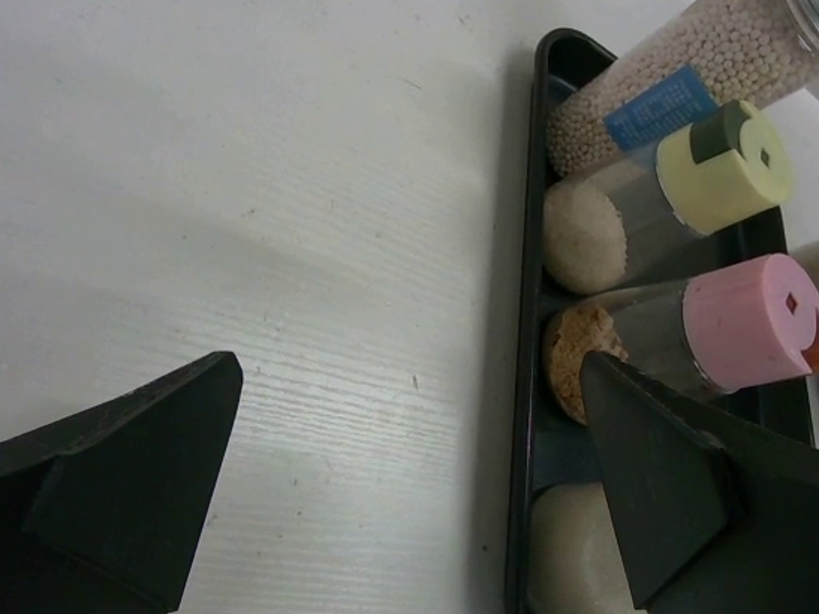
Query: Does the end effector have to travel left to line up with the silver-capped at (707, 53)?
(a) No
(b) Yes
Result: a
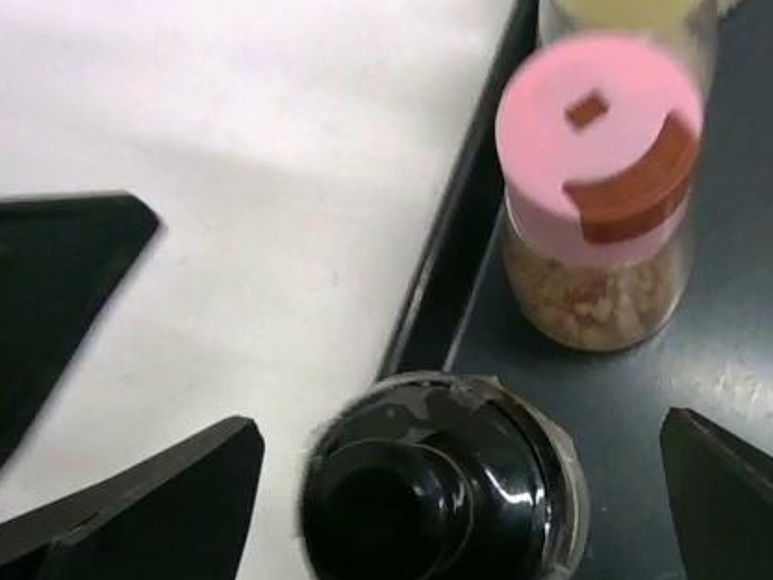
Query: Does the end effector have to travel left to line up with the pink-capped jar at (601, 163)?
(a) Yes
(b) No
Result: b
